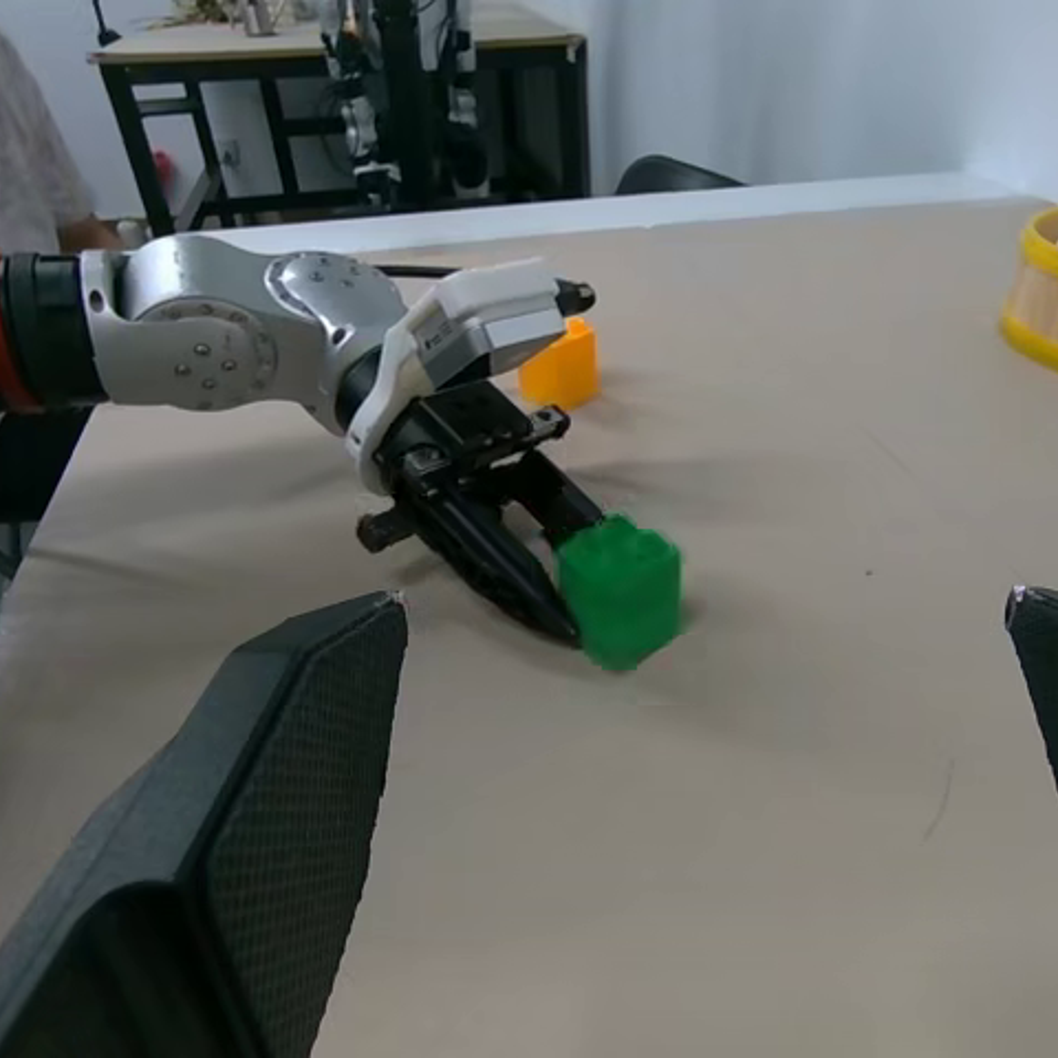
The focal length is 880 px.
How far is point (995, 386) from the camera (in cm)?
49.4
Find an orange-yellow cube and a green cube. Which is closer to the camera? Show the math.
Orange-yellow cube: pixel (560, 375), depth ≈ 46.2 cm
Green cube: pixel (620, 574), depth ≈ 29.0 cm
Comparison: 29.0 < 46.2
Closer: green cube
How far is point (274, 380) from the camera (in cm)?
34.4
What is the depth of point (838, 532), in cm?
37.0
